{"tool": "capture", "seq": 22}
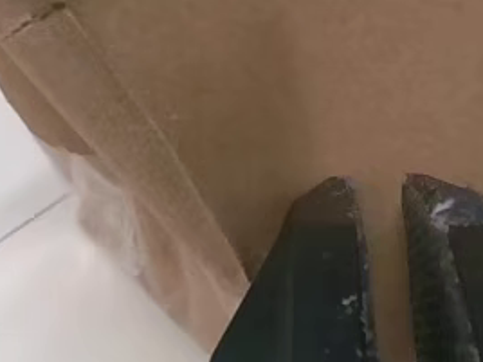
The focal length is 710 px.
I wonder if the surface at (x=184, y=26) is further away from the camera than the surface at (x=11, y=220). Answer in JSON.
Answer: {"estimate": false}
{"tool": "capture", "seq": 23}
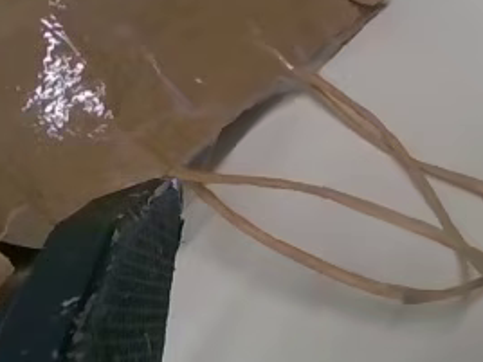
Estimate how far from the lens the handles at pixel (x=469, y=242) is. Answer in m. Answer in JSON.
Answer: {"estimate_m": 0.226}
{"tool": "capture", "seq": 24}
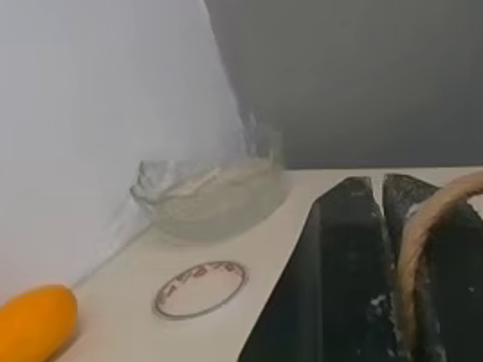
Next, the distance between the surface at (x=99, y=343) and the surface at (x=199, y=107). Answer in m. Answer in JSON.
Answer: {"estimate_m": 0.385}
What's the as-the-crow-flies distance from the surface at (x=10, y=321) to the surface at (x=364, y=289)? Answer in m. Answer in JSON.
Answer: {"estimate_m": 0.598}
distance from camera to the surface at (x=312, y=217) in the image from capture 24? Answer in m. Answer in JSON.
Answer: {"estimate_m": 0.081}
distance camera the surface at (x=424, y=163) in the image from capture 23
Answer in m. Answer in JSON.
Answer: {"estimate_m": 0.247}
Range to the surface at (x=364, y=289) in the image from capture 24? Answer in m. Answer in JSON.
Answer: {"estimate_m": 0.068}
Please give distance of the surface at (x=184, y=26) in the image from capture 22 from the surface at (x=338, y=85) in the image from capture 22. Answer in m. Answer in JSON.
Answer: {"estimate_m": 0.025}
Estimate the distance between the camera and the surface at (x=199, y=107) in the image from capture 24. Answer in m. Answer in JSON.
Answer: {"estimate_m": 0.936}
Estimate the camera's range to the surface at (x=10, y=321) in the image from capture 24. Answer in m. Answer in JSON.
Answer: {"estimate_m": 0.622}
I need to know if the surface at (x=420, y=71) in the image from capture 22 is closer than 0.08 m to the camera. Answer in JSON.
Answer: {"estimate": false}
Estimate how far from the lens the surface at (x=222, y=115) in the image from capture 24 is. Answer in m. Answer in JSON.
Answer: {"estimate_m": 0.975}
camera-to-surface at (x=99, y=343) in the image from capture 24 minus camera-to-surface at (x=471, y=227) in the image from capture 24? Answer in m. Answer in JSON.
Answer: {"estimate_m": 0.562}
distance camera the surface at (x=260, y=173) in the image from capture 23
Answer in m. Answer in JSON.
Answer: {"estimate_m": 0.243}
